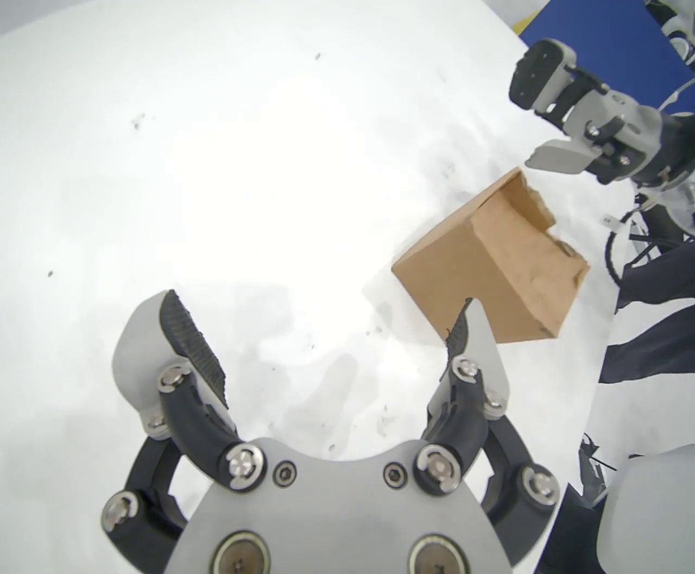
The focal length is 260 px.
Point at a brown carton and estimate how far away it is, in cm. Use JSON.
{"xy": [493, 251], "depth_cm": 13.8}
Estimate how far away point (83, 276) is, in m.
0.138
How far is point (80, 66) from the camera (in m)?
0.160
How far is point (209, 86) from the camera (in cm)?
19.2
